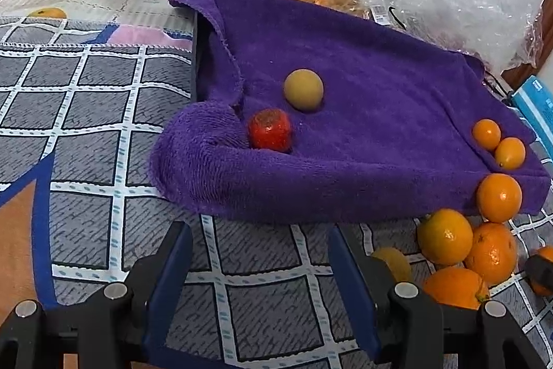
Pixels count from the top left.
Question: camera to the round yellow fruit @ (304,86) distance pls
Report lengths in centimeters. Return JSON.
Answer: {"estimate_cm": 19.8}

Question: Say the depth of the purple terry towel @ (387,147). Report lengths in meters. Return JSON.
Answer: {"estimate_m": 0.214}

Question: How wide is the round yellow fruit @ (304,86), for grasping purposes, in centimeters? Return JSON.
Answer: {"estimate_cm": 2.5}

